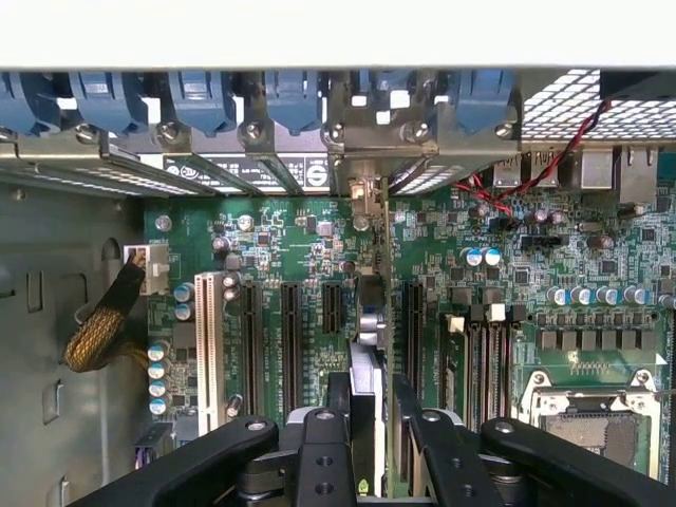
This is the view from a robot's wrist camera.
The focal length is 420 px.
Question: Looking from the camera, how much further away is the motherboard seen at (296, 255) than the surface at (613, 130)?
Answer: The gap is 61mm.

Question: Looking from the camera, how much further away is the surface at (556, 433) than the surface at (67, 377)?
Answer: The gap is 55mm.

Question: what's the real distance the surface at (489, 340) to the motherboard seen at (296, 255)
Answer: Close to 109mm.

